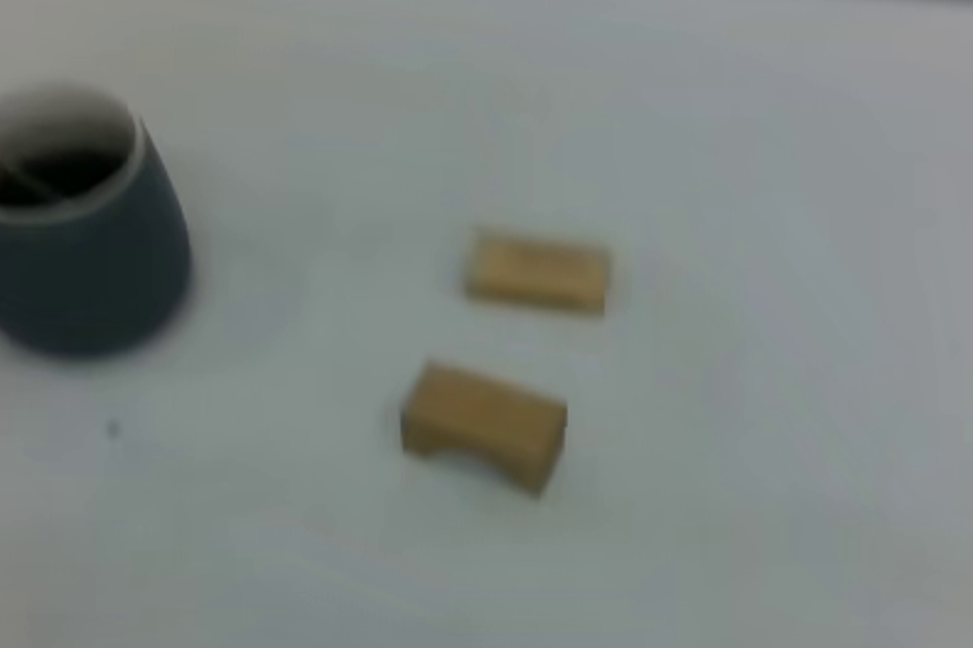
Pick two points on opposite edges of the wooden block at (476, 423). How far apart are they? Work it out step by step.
Actual span: about 6.4 cm
Edges: (408, 400), (559, 452)
Span in the image = sqrt((559 - 408)^2 + (452 - 400)^2) = 160 px
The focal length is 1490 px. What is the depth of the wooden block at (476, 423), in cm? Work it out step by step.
Distance = focal length * actual span / span in the image = 1490 * 6.4 / 160 = 59.6 cm
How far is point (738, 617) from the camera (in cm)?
57.1
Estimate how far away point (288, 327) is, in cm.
65.0
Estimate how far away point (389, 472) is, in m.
0.608
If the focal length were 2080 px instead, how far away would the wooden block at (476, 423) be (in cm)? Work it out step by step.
Distance = focal length * actual span / span in the image = 2080 * 6.4 / 160 = 83.2 cm
